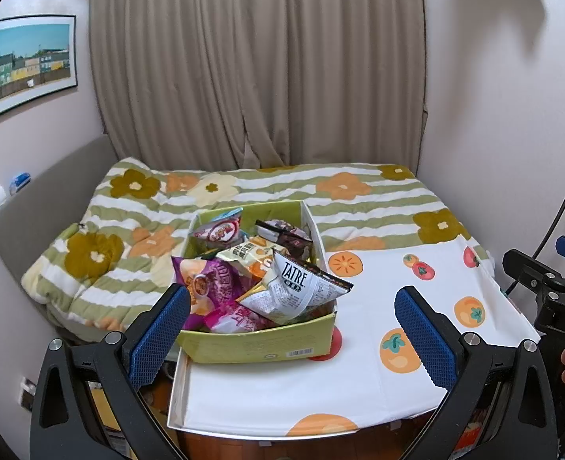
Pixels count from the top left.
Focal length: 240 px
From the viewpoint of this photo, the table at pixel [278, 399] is 30.5 centimeters away.
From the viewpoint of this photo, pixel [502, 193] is 69.9 centimeters away.
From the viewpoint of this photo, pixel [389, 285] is 48.2 centimeters away.
